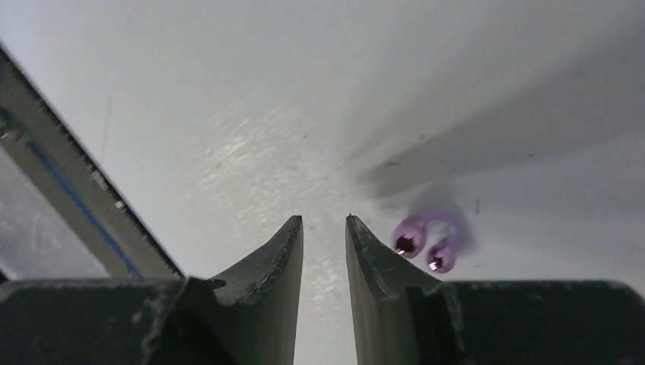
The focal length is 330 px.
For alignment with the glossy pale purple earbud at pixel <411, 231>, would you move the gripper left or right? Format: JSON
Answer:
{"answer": "right"}
